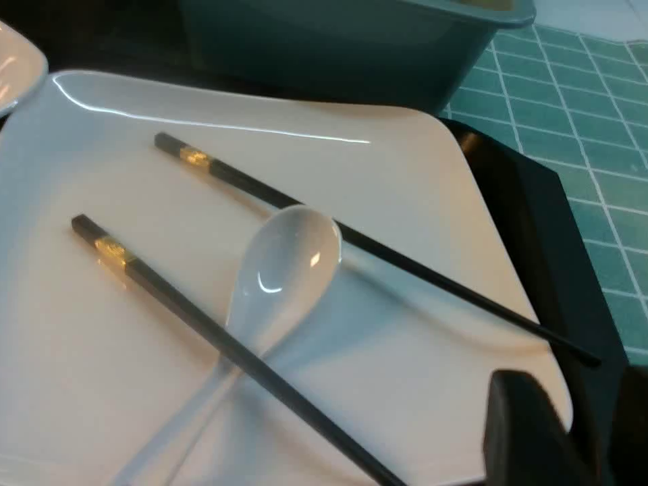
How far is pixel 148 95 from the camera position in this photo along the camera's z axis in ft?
1.129

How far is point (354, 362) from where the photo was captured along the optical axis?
0.818ft

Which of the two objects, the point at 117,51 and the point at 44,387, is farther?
the point at 117,51

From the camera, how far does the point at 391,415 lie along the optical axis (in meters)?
0.234

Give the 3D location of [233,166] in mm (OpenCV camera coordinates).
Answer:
(-48, -41, 328)

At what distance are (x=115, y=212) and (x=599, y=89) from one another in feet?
1.376

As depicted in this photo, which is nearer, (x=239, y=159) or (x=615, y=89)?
(x=239, y=159)

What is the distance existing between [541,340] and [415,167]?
13.0 centimetres

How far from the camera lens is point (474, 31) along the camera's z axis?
0.348 meters

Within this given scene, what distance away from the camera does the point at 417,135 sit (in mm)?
363

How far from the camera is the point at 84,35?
41.8 cm

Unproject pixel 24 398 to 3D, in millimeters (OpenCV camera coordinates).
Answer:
(-97, 51, 204)

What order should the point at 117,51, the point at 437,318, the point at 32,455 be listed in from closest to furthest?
the point at 32,455 < the point at 437,318 < the point at 117,51

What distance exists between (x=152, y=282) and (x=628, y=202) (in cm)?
31.0

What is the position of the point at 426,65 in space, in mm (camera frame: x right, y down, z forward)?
(63, -109, 377)

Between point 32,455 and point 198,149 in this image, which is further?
point 198,149

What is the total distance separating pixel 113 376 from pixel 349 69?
24.3 centimetres

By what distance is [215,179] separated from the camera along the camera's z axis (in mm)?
319

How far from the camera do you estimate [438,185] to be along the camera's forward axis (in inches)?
13.39

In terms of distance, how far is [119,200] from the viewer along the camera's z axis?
0.296 meters

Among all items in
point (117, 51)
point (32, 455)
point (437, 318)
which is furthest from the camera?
point (117, 51)

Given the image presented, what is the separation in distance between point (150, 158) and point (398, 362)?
16.7 centimetres

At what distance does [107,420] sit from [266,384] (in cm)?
5.6
